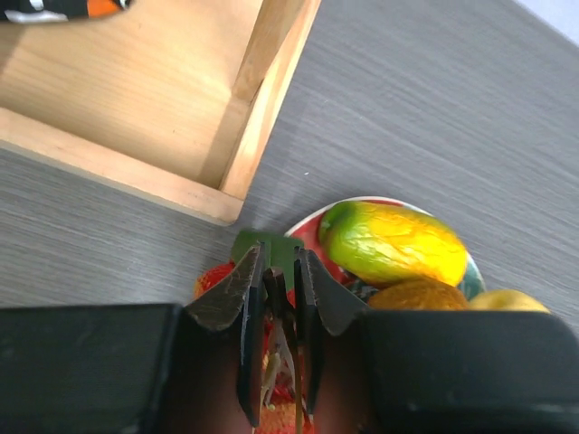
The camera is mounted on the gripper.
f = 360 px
Is the spot at pixel (104,310) more remote from the camera than the yellow lemon near (506,300)? Answer in JSON.

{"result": false}

Are the camera and the spot at pixel (517,55) separated by more than 20 inches? Answer in JSON.

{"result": false}

I want the one farther from the camera, the spot at pixel (346,42) or the orange-green mango near (394,243). Answer in JSON.

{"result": "spot at pixel (346,42)"}

How far away from the viewer does the spot at pixel (301,213) sit? Give it in inches. Answer in JSON.

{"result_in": 11.0}

Which is farther from the spot the photo was taken from, the spot at pixel (366,106) or the spot at pixel (100,34)? Answer in JSON.

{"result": "spot at pixel (366,106)"}

i need the depth for the spot at pixel (170,177)
Give it in inches. Answer in JSON.

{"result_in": 8.0}

Work out how far the yellow lemon near (506,300) is from the orange-green mango near (394,243). Give it in inches. Answer in JSON.

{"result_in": 3.9}

